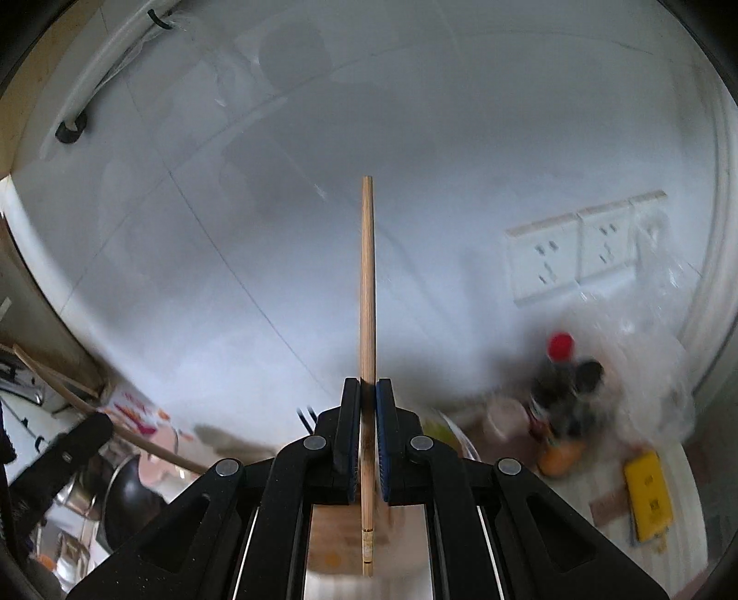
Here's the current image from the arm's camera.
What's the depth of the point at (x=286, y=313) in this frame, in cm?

30.3

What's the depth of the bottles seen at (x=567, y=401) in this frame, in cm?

25.2

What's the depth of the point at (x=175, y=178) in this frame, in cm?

19.7

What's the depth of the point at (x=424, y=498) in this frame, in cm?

6.7

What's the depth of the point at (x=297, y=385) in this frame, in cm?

38.4

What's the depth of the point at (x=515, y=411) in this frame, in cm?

36.8

